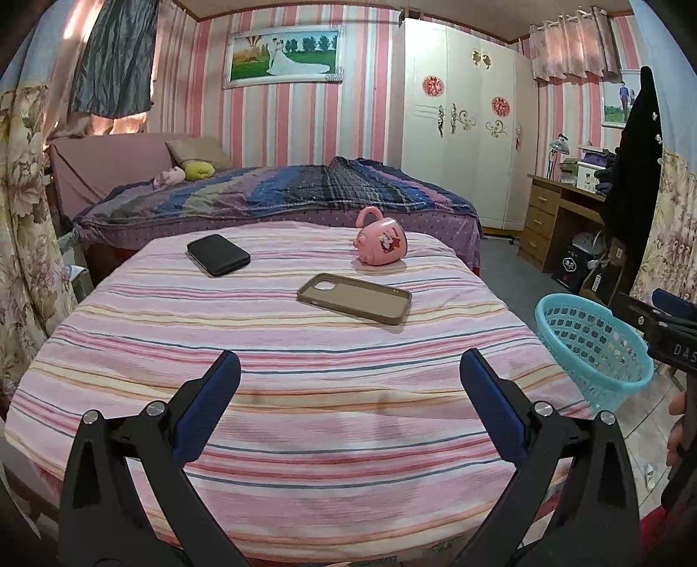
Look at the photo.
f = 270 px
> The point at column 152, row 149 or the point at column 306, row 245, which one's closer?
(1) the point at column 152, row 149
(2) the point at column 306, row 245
2
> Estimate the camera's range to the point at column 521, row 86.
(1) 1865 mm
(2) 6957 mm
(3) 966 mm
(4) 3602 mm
1
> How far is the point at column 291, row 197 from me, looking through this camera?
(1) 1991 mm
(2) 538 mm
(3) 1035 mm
3
